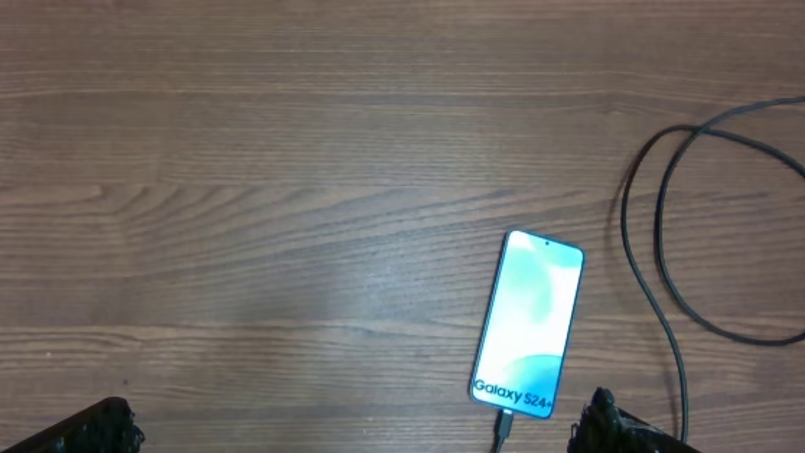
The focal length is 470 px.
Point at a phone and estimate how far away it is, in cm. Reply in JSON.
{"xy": [531, 308], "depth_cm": 41.9}
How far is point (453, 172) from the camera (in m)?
0.440
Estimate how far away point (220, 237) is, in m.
0.413
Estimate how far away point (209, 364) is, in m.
0.396
